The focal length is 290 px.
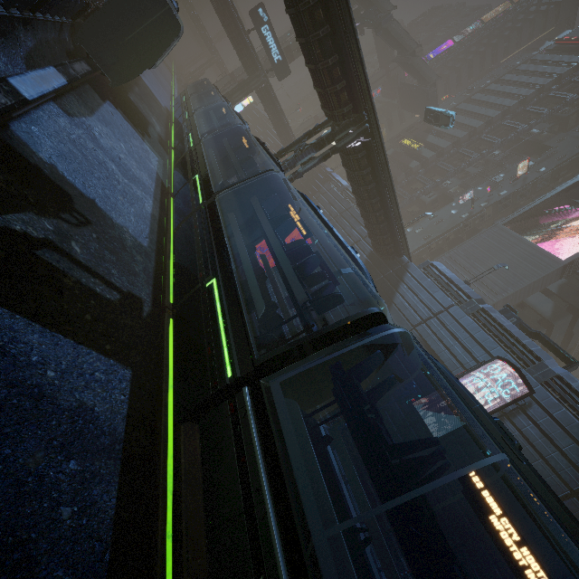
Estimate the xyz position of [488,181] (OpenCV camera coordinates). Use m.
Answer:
(30.66, -16.62, 44.50)

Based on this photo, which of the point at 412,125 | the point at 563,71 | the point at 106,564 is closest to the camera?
the point at 106,564

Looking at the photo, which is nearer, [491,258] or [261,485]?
[261,485]

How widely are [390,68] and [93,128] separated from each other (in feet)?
235

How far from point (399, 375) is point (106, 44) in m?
26.3

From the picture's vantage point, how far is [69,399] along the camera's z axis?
17.9 feet

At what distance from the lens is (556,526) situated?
3.49 meters

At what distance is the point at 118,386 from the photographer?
6.61 metres

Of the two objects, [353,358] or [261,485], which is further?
[353,358]

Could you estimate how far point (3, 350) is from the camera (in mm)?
4906

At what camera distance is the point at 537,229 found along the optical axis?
149 ft

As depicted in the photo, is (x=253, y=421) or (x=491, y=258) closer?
(x=253, y=421)

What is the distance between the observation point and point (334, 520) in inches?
150

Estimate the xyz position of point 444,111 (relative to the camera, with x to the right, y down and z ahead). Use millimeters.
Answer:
(16815, -19266, 31375)

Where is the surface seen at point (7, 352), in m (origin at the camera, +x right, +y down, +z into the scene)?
(-4.82, 1.08, 4.95)

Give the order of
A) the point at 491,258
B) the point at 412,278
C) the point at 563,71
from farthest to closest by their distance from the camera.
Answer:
the point at 563,71 → the point at 491,258 → the point at 412,278

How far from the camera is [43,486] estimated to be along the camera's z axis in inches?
173

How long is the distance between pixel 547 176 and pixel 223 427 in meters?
56.4

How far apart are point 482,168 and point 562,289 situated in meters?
24.1

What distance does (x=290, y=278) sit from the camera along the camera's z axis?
7.01 metres

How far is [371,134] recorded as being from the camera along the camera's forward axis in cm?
1988

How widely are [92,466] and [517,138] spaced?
214ft

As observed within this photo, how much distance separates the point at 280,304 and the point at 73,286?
5688 millimetres
